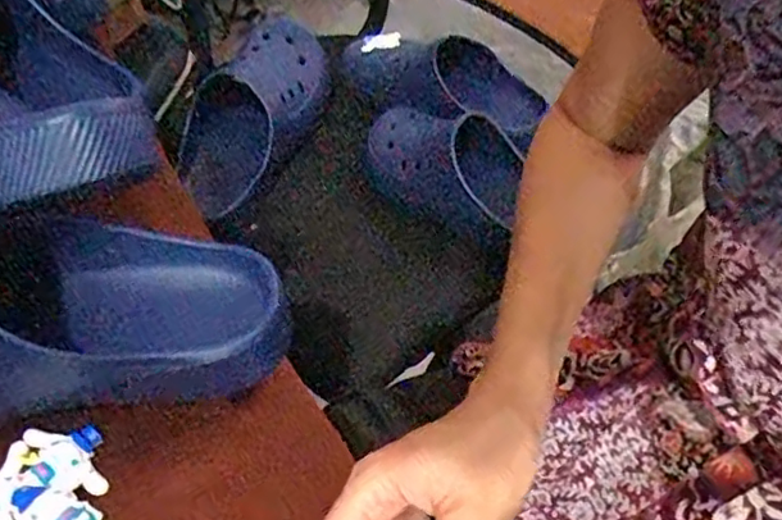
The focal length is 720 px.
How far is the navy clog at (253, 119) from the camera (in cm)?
82.8
